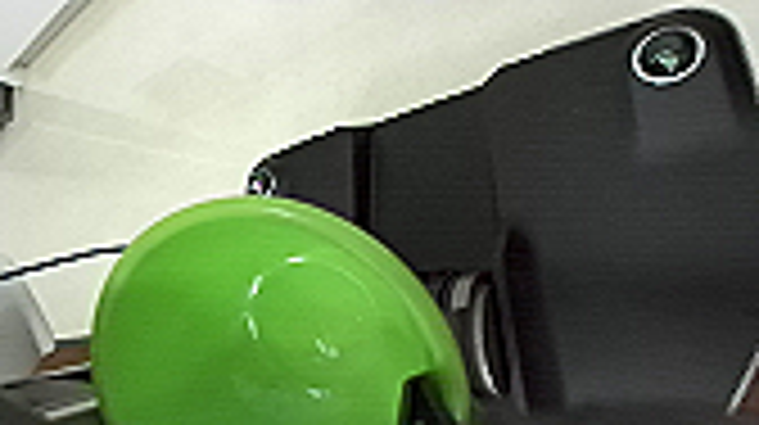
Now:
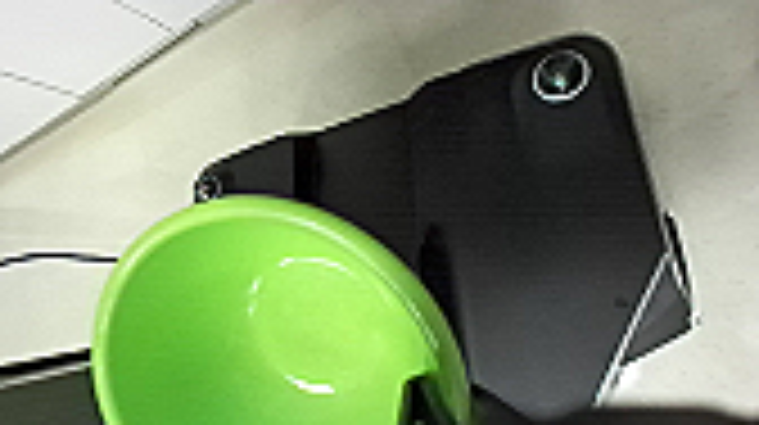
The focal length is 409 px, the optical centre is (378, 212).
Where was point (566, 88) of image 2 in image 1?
[675, 68]
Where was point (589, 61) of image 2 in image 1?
[702, 36]
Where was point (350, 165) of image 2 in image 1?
[413, 157]
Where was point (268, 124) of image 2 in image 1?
[316, 119]
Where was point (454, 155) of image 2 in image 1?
[538, 145]
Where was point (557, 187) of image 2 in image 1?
[665, 179]
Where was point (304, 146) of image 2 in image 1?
[363, 139]
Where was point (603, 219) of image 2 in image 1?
[724, 215]
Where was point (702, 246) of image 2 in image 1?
out of view
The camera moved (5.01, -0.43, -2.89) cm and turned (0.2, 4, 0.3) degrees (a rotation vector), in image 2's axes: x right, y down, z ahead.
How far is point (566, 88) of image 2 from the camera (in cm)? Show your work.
Match in image 1: (675, 68)
Lens distortion: small
Without the rotation = (675, 68) rotated by (-0.2, -4, -0.3) degrees = (632, 75)
Disparity in x = 632 - 566 = 66 px
Pixels from centre = 632 - 378 = 254 px
Depth = (focal length · move right - pixels from centre · move ahead) / disparity = (409 · 5.01 - 254 · (-2.89)) / 66 = (2049.09 - (-734.06)) / 66 = 2783.15 / 66 = 42.2 cm
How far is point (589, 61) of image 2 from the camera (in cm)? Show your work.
Match in image 1: (702, 36)
Lens distortion: small
Without the rotation = (702, 36) rotated by (-0.2, -4, -0.3) degrees = (657, 45)
Disparity in x = 657 - 589 = 68 px
Pixels from centre = 657 - 378 = 279 px
Depth = (focal length · move right - pixels from centre · move ahead) / disparity = (409 · 5.01 - 279 · (-2.89)) / 68 = (2049.09 - (-806.31)) / 68 = 2855.4 / 68 = 42.0 cm
